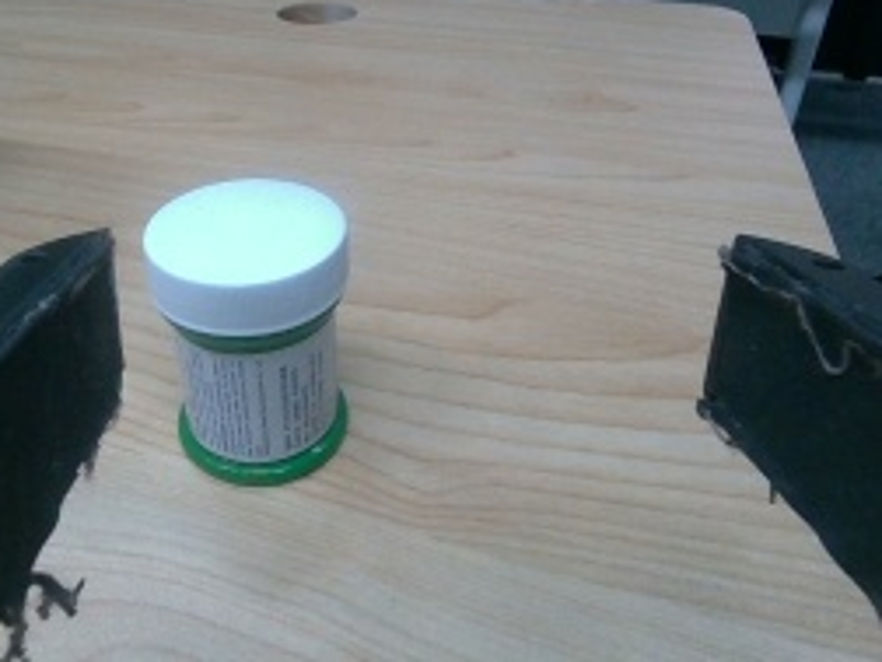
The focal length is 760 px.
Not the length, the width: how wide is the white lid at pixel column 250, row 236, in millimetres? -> Approximately 37 millimetres.
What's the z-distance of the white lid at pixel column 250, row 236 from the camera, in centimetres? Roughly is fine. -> Depth: 15 centimetres.
